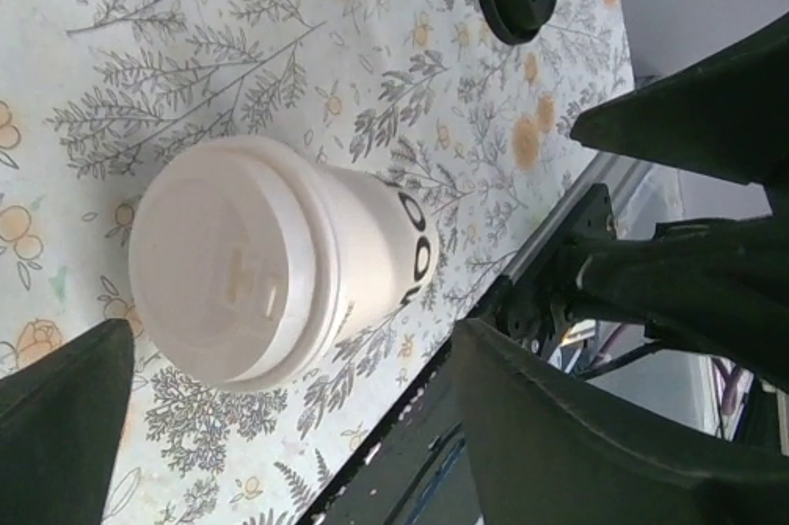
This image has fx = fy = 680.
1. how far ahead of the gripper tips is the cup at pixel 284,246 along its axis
43 millimeters
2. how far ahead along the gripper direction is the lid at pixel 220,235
52 millimeters
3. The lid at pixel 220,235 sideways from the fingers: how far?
24 millimeters to the left
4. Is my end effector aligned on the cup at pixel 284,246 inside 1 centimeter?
no
